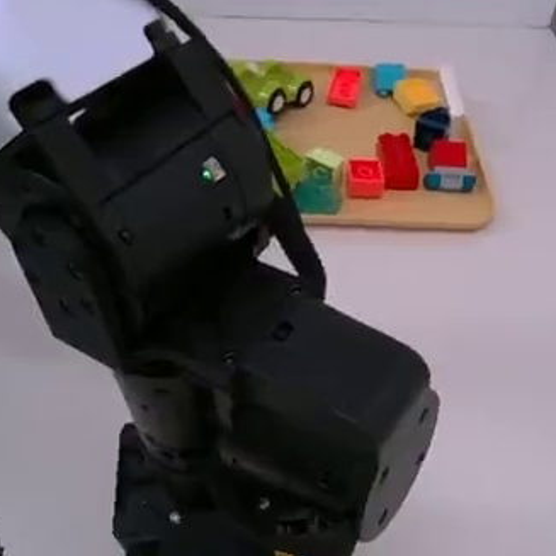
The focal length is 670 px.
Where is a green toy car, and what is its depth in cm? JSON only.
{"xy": [274, 85], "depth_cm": 67.5}
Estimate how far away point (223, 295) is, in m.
0.224
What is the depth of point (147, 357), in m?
0.216
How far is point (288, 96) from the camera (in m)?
0.695
